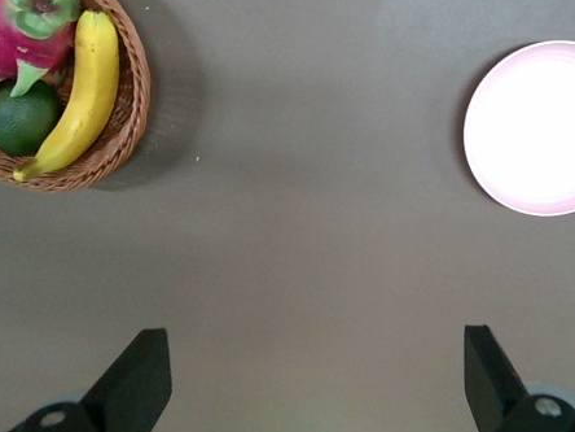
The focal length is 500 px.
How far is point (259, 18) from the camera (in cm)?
56.1
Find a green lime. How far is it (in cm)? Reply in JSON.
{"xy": [20, 123], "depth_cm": 52.0}
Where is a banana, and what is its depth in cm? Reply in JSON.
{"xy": [90, 108], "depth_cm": 52.4}
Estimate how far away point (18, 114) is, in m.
0.517
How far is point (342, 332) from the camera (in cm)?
64.4
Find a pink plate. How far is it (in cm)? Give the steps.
Location: (552, 134)
Edge pixels: (553, 40), (553, 214)
Size in the image = 214 - 40 = 174 px
Real size: about 19.6 cm
Distance from the camera = focal length * real size / size in the image = 500 * 19.6 / 174 = 56.3 cm
